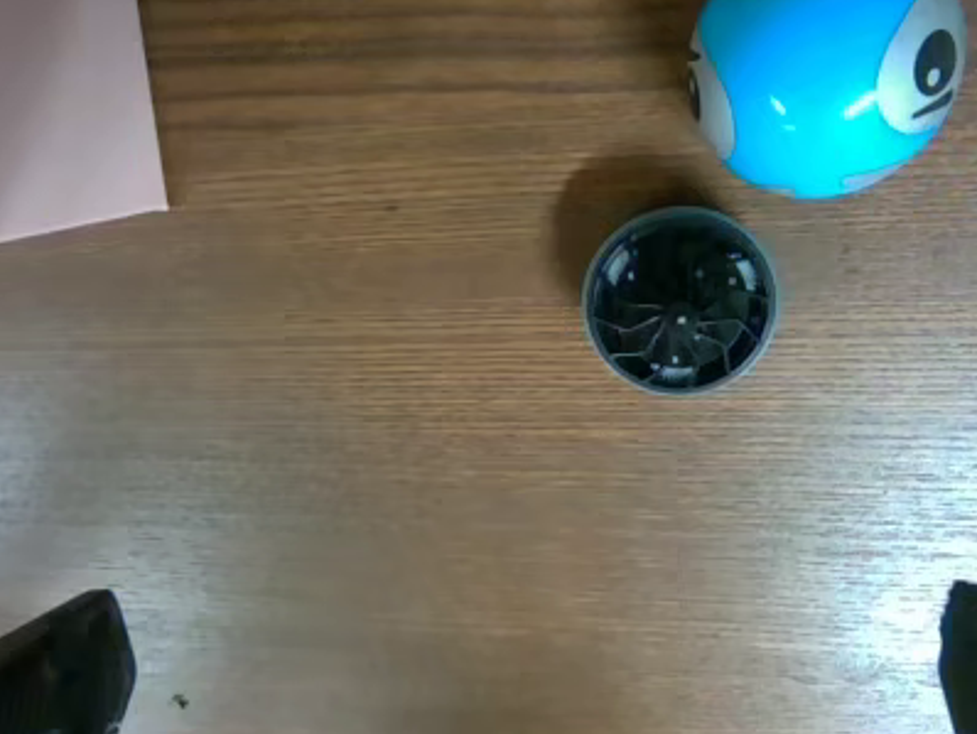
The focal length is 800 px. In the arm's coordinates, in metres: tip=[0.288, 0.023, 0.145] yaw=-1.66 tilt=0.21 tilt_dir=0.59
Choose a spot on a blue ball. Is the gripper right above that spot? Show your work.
Blue ball: pixel (828, 47)
Spot straight below the gripper: (584, 325)
Offset right in the image ≈ 0.052 m
Offset up in the image ≈ 0.075 m
Image right, in the arm's axes = (cos(yaw), sin(yaw)) = (cos(-1.66), sin(-1.66)) = (-0.089, -0.996)
Image up, in the arm's axes = (-sin(yaw), cos(yaw)) = (0.996, -0.089)
Move = offset right × image right + offset up × image up = 0.052 × (-0.089, -0.996) + 0.075 × (0.996, -0.089) = (0.070, -0.058) m
Goal = tip + move = (0.288, 0.023) + (0.070, -0.058) = (0.358, -0.035) m
Distance to move = √(0.070² + (-0.058)²) = 0.091 m
Lined up (within 0.02 m)? 0.091 ≥ 0.02, so no
